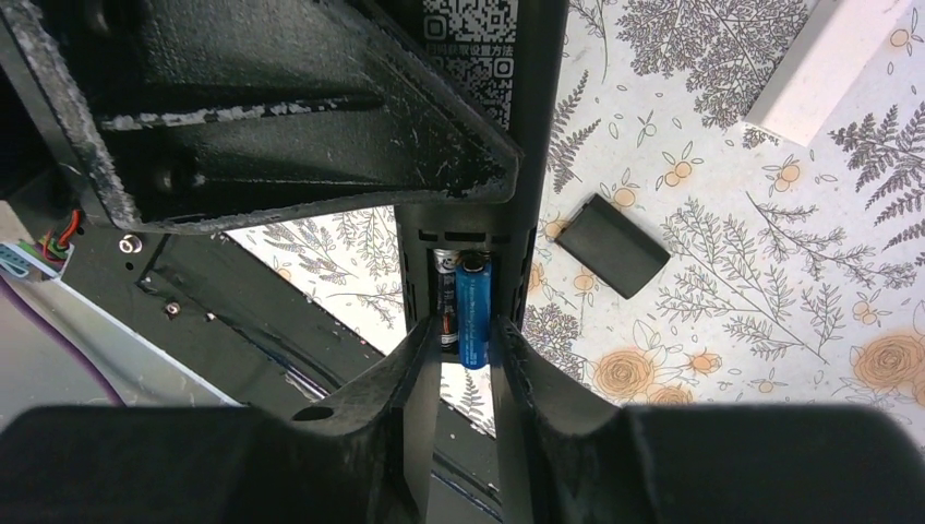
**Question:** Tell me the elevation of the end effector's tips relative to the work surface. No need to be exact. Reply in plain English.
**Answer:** The tool tip's height over the work surface is 6 in.

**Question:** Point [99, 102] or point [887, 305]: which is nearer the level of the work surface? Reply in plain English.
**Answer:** Of point [99, 102] and point [887, 305], point [887, 305] is lower.

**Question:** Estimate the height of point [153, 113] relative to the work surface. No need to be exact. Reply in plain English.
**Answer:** Point [153, 113] is 8 in above the work surface.

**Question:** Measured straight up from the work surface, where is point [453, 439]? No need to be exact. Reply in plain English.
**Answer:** Relative to the work surface, the height of point [453, 439] is 0 in.

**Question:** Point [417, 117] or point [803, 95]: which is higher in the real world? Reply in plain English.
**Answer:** Of point [417, 117] and point [803, 95], point [417, 117] is higher.

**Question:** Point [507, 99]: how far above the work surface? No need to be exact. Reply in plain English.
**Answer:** Measured up from the work surface, point [507, 99] is at 7 in.

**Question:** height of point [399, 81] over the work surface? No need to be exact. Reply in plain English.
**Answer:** Point [399, 81] is 8 in above the work surface.

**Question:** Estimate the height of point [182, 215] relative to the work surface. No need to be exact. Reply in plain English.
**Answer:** Measured up from the work surface, point [182, 215] is at 8 in.

